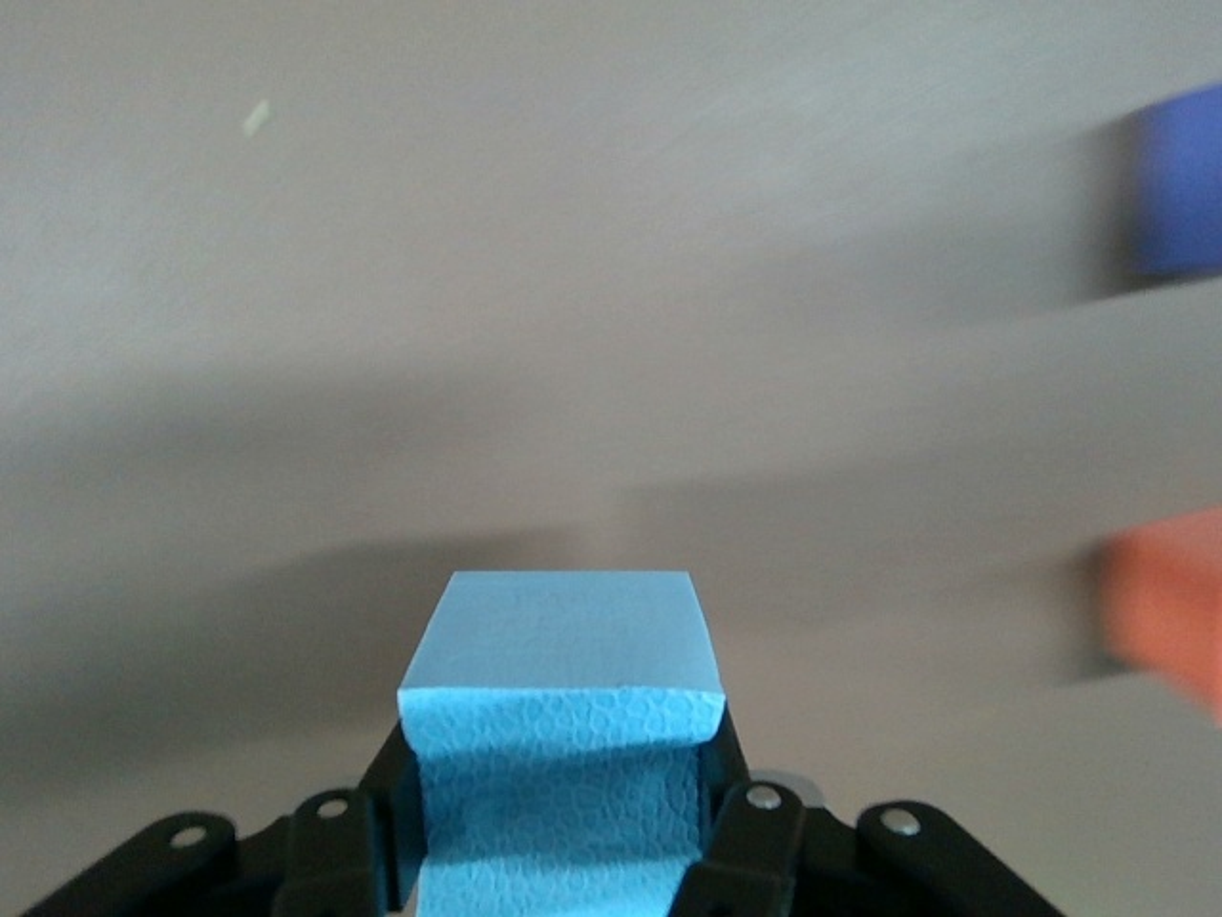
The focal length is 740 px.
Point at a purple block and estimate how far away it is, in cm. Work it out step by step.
Location: (1177, 188)
Edges: (1179, 96), (1179, 274)
Size in the image = 274 - 96 = 178 px
True size ≈ 6.1 cm
Distance = focal length * true size / size in the image = 740 * 6.1 / 178 = 25.4 cm
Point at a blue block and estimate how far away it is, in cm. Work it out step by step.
Location: (560, 717)
Edges: (411, 744), (701, 744)
Size in the image = 701 - 411 = 290 px
True size ≈ 5.3 cm
Distance = focal length * true size / size in the image = 740 * 5.3 / 290 = 13.5 cm
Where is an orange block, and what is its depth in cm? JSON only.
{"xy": [1165, 608], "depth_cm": 28.6}
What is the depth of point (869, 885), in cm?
10.1
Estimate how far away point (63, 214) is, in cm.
23.0
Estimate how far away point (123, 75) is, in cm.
22.3
